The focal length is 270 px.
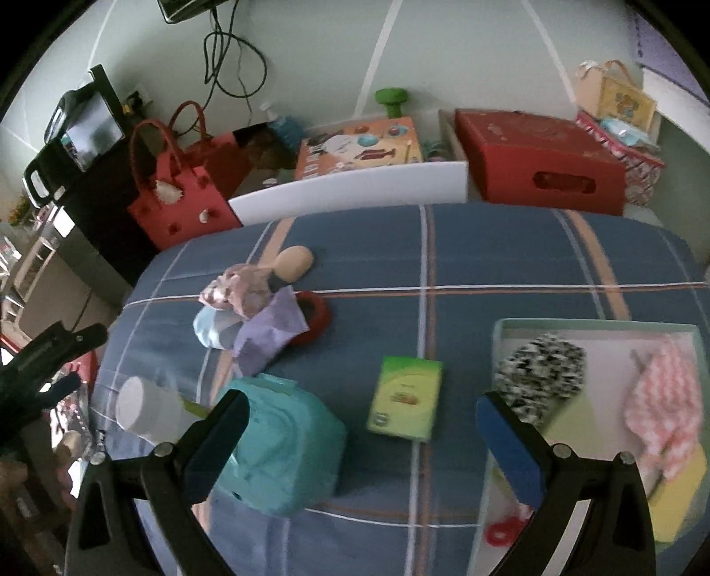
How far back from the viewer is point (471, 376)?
8.34 inches

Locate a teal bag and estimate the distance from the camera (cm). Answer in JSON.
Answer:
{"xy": [284, 456], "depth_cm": 13.1}

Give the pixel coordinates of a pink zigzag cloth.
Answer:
(661, 398)

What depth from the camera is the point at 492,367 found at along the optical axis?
0.211 metres

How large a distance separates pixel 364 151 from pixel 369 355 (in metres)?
0.372

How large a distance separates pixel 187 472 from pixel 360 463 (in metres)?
0.164

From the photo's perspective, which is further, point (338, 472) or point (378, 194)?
point (378, 194)

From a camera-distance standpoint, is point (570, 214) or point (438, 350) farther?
point (570, 214)

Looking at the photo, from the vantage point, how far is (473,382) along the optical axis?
20.9 cm

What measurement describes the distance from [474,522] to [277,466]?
0.152m

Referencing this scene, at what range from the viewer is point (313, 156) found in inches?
17.98

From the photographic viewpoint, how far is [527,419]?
0.492 ft

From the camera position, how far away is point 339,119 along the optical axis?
550 mm

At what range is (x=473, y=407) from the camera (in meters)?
0.198

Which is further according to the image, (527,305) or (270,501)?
(527,305)

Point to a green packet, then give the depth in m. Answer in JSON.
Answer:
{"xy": [406, 398], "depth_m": 0.193}

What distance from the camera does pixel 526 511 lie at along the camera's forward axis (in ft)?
0.422

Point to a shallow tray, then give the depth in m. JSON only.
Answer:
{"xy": [590, 325], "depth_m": 0.179}

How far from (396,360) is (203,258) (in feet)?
1.215

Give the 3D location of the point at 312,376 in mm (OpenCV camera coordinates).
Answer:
(-43, 59, 245)

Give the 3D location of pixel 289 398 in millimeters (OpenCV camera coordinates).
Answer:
(-41, 50, 150)
